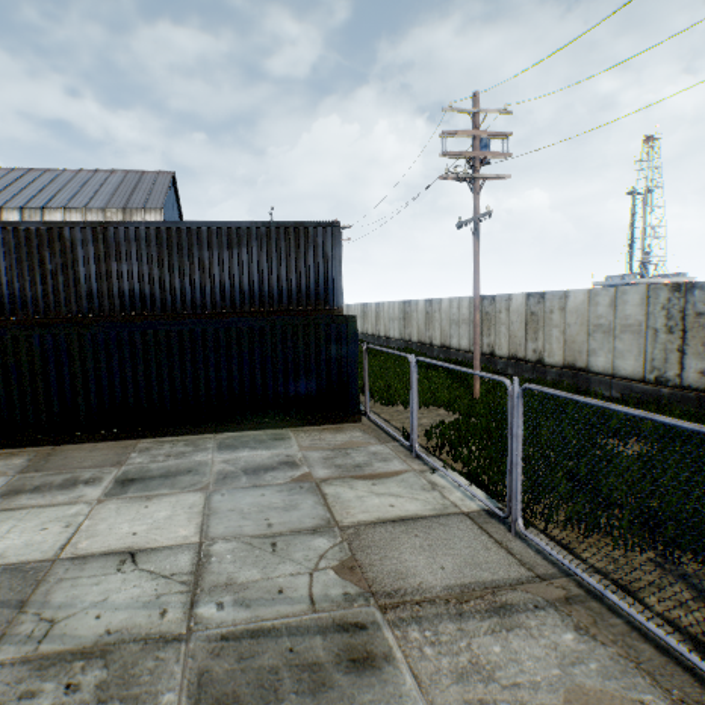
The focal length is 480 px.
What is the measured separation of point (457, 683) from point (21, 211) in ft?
138

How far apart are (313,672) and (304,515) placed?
11.0 feet

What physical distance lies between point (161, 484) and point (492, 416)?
367 inches

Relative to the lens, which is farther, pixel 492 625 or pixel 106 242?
pixel 106 242

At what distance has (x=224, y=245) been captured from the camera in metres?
14.8

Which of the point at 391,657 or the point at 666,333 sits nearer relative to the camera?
the point at 391,657

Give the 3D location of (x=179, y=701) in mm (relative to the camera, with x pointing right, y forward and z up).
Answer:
(-1458, 3889, -2933)

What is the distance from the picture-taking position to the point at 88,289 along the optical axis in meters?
13.9

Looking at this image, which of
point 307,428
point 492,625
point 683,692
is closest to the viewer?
point 683,692

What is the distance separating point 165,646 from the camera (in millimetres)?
4536

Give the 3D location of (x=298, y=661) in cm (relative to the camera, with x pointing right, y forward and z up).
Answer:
(-50, 436, -286)

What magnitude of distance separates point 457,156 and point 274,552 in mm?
13692

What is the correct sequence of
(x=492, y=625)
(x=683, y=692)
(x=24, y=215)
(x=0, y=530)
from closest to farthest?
(x=683, y=692)
(x=492, y=625)
(x=0, y=530)
(x=24, y=215)

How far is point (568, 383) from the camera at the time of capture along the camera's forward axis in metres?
18.1

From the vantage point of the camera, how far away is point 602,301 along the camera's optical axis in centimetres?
1684

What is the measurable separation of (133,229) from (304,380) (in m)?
6.88

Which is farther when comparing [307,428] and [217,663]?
[307,428]

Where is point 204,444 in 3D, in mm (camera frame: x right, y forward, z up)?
(-3664, 11684, -2284)

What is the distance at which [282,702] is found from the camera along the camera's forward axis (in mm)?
3895

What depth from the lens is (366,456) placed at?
415 inches

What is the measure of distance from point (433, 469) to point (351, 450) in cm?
229

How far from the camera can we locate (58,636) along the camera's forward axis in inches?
184

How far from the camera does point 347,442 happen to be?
11.6 meters
